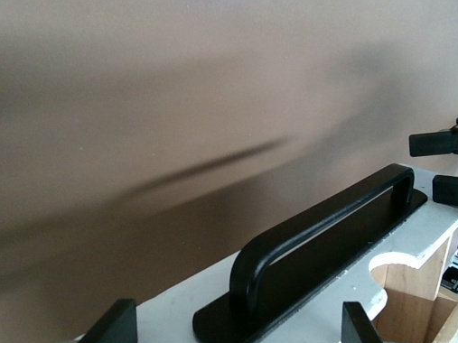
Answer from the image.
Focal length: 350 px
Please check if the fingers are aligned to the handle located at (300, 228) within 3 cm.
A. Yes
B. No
B
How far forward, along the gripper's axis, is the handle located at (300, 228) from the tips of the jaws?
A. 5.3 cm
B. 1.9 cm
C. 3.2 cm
C
